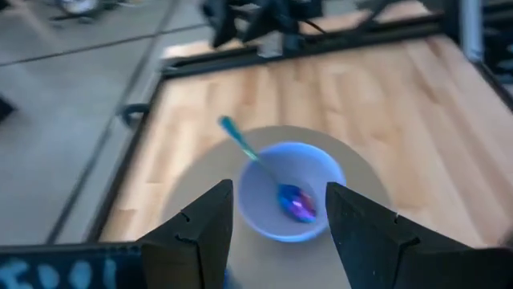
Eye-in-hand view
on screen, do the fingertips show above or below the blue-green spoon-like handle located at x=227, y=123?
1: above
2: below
2
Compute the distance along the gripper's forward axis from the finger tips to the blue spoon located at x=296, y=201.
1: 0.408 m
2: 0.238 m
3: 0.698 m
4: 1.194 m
2
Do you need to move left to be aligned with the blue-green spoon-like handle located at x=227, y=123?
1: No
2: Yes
2
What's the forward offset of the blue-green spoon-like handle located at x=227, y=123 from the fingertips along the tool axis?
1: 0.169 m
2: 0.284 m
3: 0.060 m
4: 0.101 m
2
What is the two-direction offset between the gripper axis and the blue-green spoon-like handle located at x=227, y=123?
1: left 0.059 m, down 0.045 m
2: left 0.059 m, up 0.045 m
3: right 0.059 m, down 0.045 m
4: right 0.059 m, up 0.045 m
1
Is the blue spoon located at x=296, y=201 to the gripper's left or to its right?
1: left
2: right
2
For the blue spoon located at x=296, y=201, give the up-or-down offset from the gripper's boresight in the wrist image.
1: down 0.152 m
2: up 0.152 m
1
